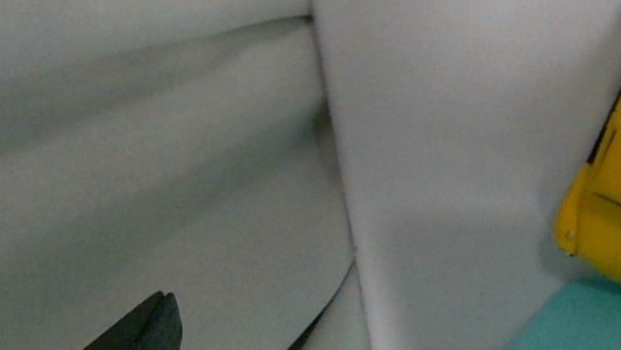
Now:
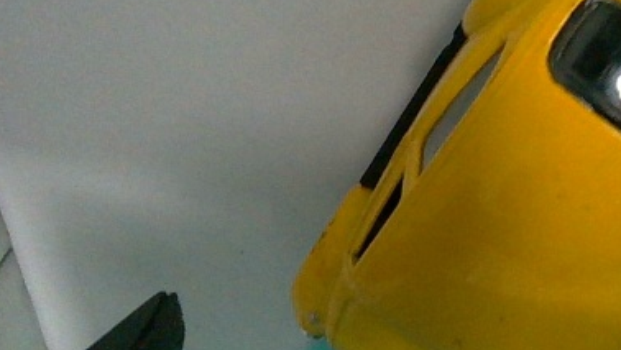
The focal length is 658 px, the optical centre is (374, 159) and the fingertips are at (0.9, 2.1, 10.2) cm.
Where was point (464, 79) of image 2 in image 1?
out of view
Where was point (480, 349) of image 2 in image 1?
out of view
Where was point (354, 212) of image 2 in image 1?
[587, 170]
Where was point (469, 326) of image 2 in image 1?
out of view
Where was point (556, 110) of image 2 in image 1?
out of view
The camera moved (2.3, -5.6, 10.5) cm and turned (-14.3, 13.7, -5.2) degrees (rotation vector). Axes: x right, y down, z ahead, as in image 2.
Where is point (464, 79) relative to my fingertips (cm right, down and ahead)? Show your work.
In image 1: out of view, so can't triangulate
Depth by eye ≈ 8.7 cm
Right of the camera = (x − centre x) × depth / focal length = (464 − 374) × 8.7 / 658 = 1.2 cm
Down from the camera = (y − centre y) × depth / focal length = (79 − 159) × 8.7 / 658 = -1.1 cm
From the fingertips = (right, down, depth) − fingertips = (1.2, -1.1, 8.7) − (0.9, 2.1, 10.2) = (0.3, -3.2, -1.5) cm
Between the fingers? no
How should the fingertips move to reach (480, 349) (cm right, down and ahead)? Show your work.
In image 1: out of view, so can't triangulate
Depth by eye ≈ 8.7 cm
Right of the camera = (x − centre x) × depth / focal length = (480 − 374) × 8.7 / 658 = 1.4 cm
Down from the camera = (y − centre y) × depth / focal length = (349 − 159) × 8.7 / 658 = 2.5 cm
From the fingertips = (right, down, depth) − fingertips = (1.4, 2.5, 8.7) − (0.9, 2.1, 10.2) = (0.5, 0.4, -1.5) cm
Between the fingers? yes
